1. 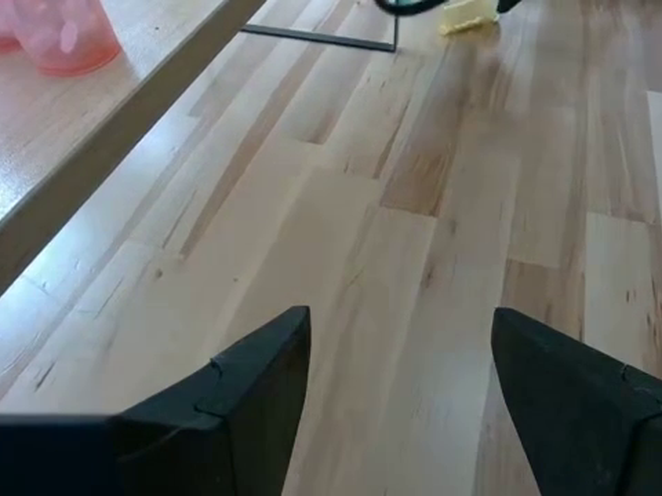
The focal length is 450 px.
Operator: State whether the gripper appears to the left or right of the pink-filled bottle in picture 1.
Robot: right
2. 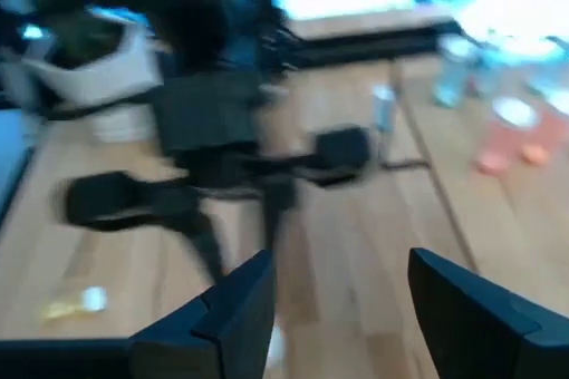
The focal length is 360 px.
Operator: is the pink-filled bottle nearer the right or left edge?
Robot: right
